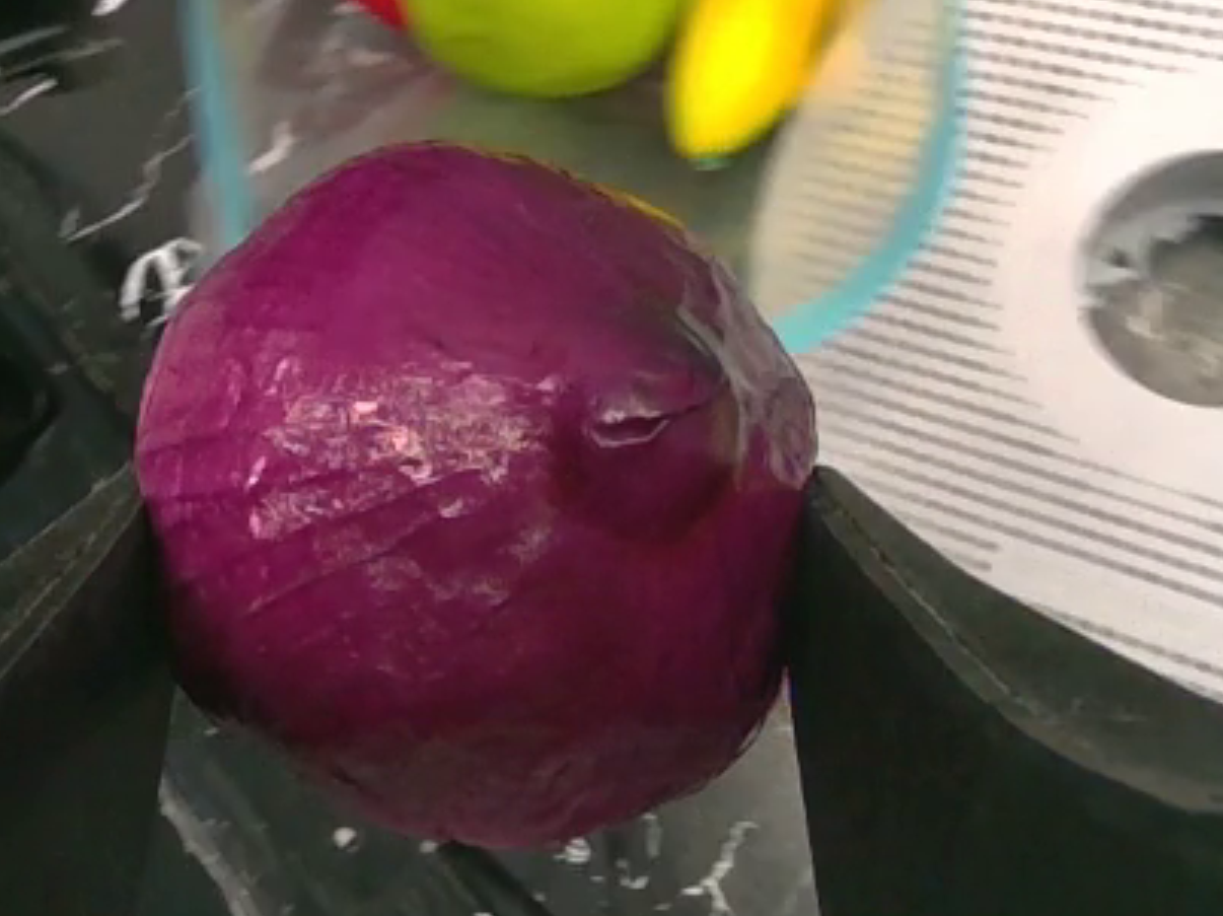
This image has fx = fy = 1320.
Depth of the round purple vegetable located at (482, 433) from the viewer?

About 106 mm.

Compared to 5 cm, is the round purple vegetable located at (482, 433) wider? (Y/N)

Y.

